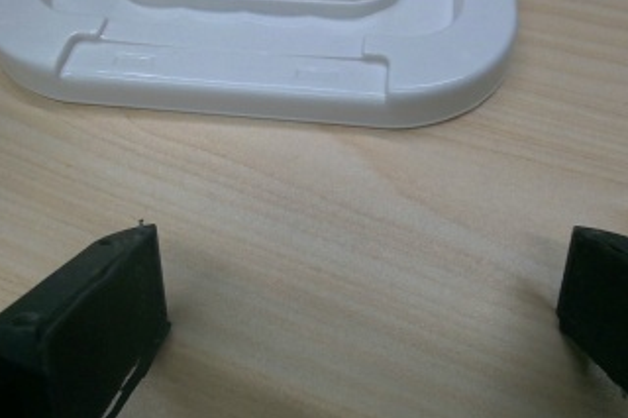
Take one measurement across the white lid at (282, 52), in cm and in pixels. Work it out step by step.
Actual size ≈ 14.5 cm
Opposite edges: (0, 52), (509, 52)
Size in the image = 509 - 0 = 509 px
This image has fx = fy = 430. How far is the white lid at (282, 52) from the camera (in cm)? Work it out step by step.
Depth = focal length · actual size / size in the image = 430 · 14.5 / 509 = 12.2 cm
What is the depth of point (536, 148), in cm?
12.0
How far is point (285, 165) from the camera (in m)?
0.12
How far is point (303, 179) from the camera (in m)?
0.12
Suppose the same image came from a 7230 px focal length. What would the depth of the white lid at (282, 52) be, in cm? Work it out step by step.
Depth = focal length · actual size / size in the image = 7230 · 14.5 / 509 = 206.0 cm
